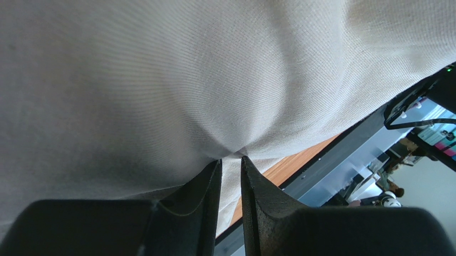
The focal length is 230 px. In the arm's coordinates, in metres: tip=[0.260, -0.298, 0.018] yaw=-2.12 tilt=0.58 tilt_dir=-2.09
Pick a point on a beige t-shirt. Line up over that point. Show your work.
Beige t-shirt: at (160, 79)
Spot straight below the gripper: (224, 151)
Offset right in the picture ≈ -0.028 m
Offset up in the picture ≈ 0.070 m
Picture right, in the arm's axes = (cos(yaw), sin(yaw)) = (cos(-2.12), sin(-2.12)) = (-0.522, -0.853)
Picture up, in the arm's axes = (-sin(yaw), cos(yaw)) = (0.853, -0.522)
Move = offset right × picture right + offset up × picture up = -0.028 × (-0.522, -0.853) + 0.070 × (0.853, -0.522) = (0.074, -0.013) m
New position = tip + move = (0.260, -0.298) + (0.074, -0.013) = (0.334, -0.311) m
Length of the move = √(0.074² + (-0.013)²) = 0.075 m
Lined up before moving (within 0.02 m)? 0.075 ≥ 0.02, so no
